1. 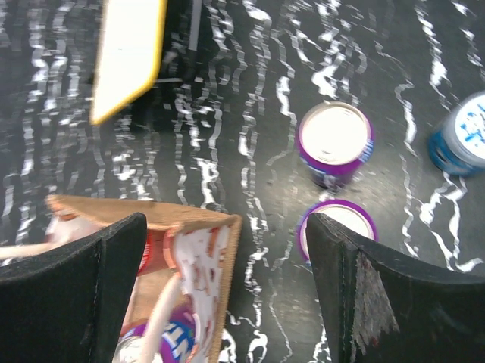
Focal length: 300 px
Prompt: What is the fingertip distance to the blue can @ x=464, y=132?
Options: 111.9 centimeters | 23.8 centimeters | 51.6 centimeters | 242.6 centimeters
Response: 23.8 centimeters

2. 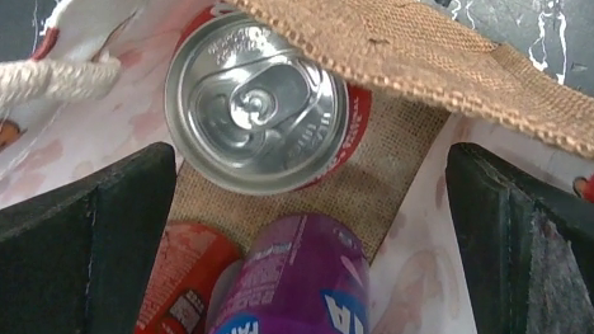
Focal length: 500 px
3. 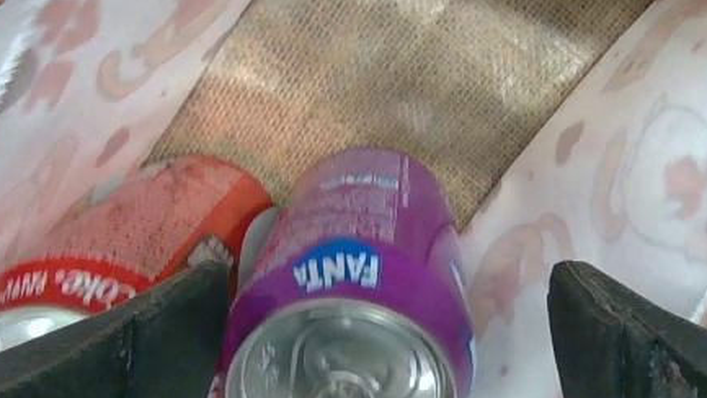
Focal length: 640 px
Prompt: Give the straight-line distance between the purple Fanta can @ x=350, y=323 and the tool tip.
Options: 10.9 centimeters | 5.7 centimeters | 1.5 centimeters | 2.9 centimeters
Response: 1.5 centimeters

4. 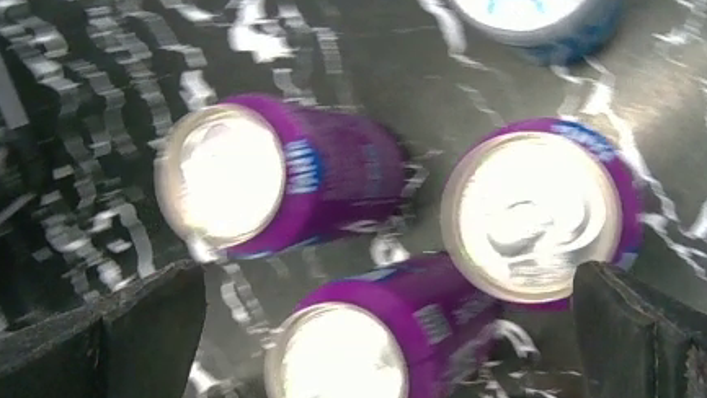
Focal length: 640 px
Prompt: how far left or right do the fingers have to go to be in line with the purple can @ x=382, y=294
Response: Left 0.6 centimeters

